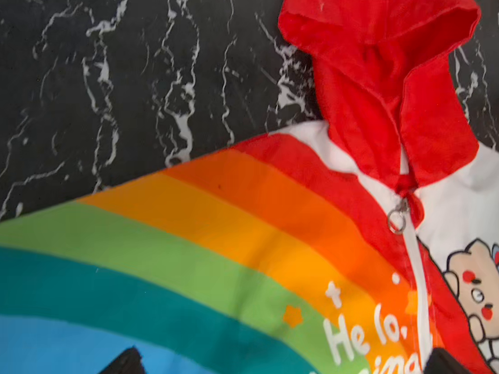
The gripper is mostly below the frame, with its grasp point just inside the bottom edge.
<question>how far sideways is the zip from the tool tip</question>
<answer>0.104 m to the right</answer>
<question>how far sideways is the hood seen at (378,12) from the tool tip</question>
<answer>0.091 m to the right</answer>
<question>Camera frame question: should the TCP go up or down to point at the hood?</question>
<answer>up</answer>
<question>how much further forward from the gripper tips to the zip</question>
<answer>about 0.178 m</answer>
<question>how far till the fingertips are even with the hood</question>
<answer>about 0.282 m</answer>
